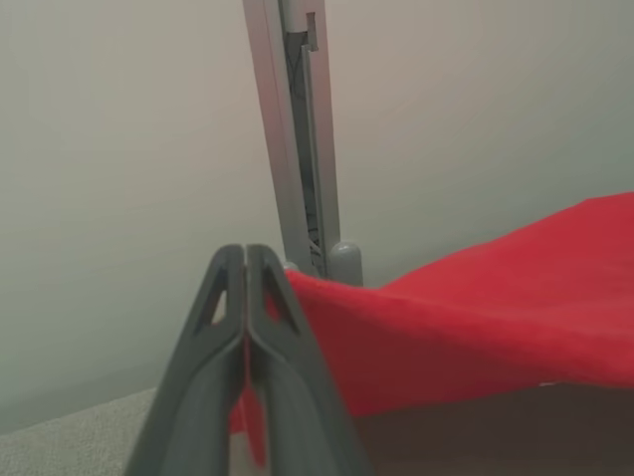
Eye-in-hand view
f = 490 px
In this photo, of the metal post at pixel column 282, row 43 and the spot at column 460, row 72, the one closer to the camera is the metal post at pixel column 282, row 43.
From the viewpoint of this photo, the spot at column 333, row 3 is 43.2 centimetres away.
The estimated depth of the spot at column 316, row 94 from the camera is 47.3 centimetres.
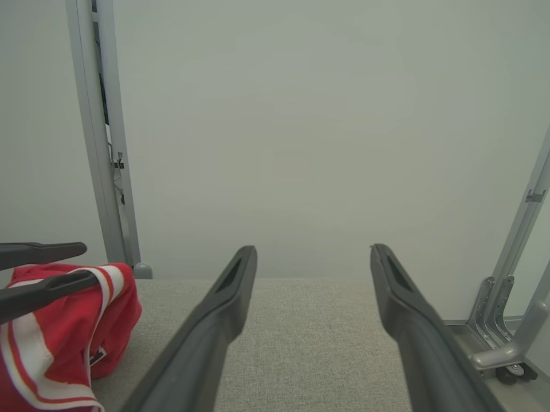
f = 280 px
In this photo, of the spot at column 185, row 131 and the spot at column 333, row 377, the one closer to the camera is the spot at column 333, row 377.
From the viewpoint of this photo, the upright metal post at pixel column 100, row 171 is 63.5 centimetres away.
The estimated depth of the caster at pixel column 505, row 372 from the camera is 61.0 centimetres.
